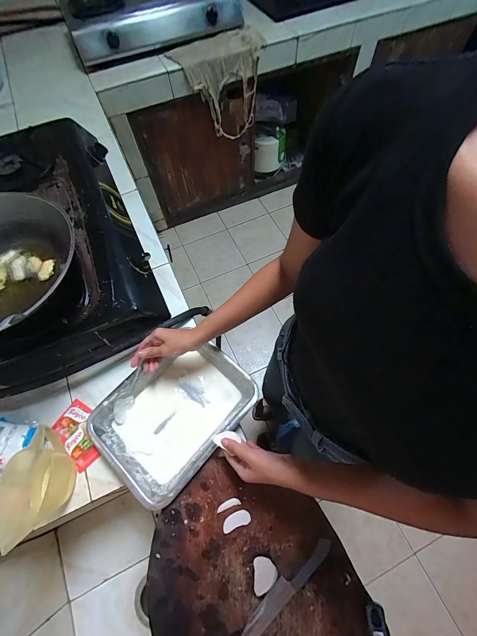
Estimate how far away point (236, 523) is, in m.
0.461
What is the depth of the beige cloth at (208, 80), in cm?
127.8
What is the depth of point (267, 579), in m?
0.423
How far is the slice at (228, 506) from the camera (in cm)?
47.5
